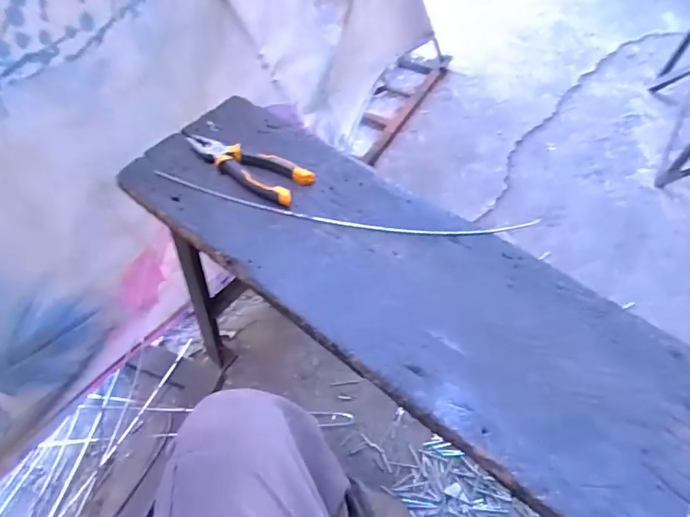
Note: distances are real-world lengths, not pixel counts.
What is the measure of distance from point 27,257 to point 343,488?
526mm

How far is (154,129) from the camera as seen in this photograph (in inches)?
31.00

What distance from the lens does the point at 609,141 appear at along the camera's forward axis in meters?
1.319

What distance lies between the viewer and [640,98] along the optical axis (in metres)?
1.437

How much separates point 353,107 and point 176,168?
0.752 metres

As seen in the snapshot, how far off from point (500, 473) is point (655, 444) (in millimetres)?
152

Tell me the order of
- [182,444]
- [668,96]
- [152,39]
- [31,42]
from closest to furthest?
[182,444], [31,42], [152,39], [668,96]

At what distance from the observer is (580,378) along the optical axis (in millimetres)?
503

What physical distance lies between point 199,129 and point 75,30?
0.675 feet

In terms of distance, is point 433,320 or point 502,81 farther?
point 502,81

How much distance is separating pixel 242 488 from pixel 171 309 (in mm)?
676

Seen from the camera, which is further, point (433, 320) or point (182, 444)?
point (433, 320)

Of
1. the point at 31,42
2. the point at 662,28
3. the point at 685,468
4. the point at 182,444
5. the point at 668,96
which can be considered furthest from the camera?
the point at 662,28

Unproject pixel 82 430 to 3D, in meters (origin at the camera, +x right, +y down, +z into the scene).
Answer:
(-0.476, 0.313, 0.834)

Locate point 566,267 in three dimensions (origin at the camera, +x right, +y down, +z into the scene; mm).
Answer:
(508, 22, 1113)

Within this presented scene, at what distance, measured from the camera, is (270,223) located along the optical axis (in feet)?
2.027

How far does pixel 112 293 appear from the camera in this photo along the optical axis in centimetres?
83.0

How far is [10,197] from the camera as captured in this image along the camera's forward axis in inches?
23.23

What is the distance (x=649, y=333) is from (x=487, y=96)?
3.477ft

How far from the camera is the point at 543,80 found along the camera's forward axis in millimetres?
1456

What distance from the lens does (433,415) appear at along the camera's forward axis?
1.580ft

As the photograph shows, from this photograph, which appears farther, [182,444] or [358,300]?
[358,300]

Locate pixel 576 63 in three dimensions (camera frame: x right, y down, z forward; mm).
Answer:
(726, -612, 1521)
